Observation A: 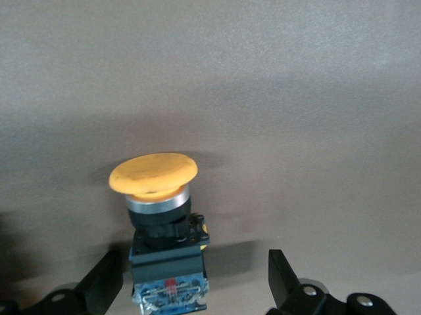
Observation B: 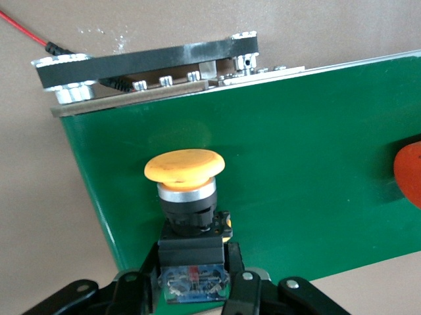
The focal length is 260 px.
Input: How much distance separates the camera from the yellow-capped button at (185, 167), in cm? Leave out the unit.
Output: 11.6
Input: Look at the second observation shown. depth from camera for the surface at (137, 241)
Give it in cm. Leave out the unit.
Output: 15.9
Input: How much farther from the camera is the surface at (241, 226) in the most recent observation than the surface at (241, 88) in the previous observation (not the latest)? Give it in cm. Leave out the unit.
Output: 3.4
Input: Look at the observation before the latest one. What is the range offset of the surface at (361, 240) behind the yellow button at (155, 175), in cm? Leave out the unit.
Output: 6.5
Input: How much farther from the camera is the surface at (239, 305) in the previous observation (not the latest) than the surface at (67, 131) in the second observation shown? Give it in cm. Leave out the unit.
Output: 3.6
